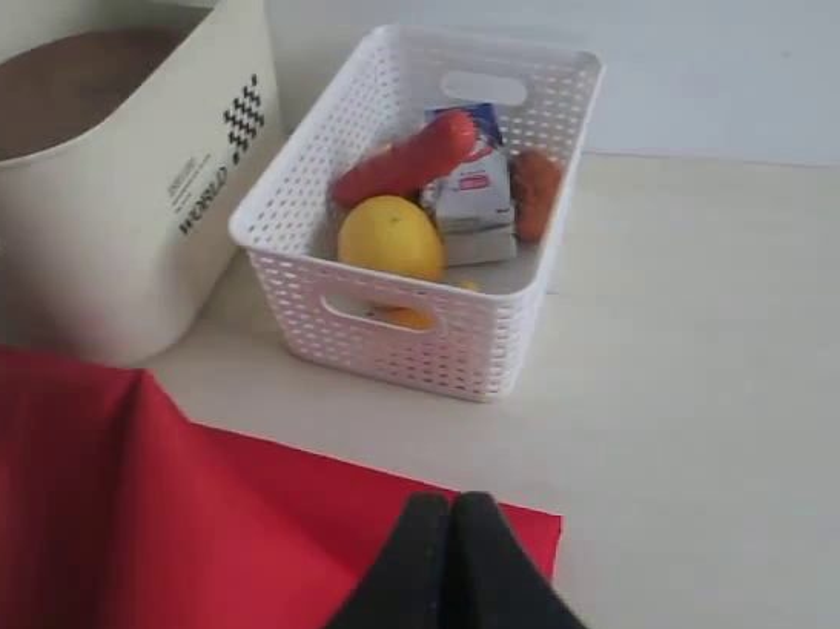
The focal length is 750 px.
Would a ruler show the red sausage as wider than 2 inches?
No.
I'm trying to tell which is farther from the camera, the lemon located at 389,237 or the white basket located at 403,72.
The white basket.
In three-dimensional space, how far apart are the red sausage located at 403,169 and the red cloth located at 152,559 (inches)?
9.1 inches.
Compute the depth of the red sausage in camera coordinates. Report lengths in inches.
16.4 inches.
